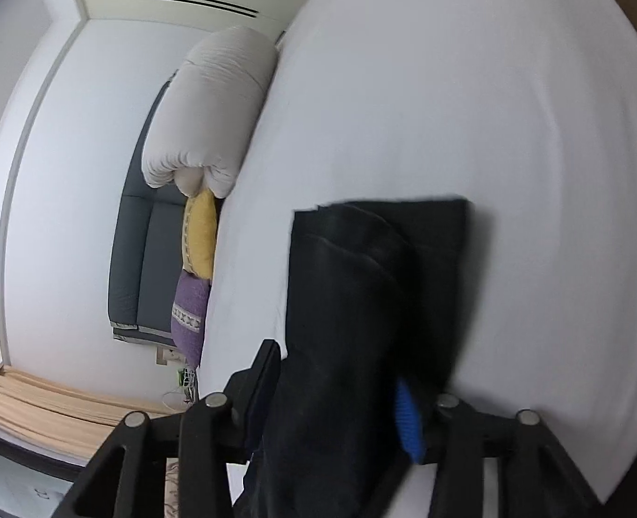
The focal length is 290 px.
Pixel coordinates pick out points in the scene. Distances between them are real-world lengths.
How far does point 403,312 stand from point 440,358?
0.025 meters

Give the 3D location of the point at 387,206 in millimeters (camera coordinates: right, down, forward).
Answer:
(34, -26, 138)

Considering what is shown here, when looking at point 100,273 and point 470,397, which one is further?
point 100,273

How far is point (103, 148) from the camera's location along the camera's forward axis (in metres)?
1.564

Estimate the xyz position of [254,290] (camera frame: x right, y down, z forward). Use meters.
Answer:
(-0.097, 0.046, 0.421)

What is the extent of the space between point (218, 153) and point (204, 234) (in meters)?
0.453

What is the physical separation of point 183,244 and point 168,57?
5.519ft

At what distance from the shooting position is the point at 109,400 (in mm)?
1552

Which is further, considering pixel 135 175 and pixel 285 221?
pixel 135 175

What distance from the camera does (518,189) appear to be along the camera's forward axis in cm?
9.1

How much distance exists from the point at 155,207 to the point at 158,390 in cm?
138.3

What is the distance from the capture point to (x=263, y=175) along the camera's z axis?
54.1 cm

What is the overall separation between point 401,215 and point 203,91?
93.1 cm

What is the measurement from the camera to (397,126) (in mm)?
176

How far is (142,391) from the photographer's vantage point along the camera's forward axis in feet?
5.853

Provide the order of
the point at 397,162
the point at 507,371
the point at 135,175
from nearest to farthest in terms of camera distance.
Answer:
the point at 507,371 → the point at 397,162 → the point at 135,175

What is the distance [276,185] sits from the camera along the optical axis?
1.397ft

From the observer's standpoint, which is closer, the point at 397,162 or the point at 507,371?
the point at 507,371

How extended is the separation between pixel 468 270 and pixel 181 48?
8.629 ft

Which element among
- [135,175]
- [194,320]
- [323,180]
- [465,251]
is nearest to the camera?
[465,251]

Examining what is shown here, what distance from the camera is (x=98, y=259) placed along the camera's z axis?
163.4cm

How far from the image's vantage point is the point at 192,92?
2.525 ft

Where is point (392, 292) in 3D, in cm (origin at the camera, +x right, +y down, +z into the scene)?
(3.0, 1.3, 11.2)
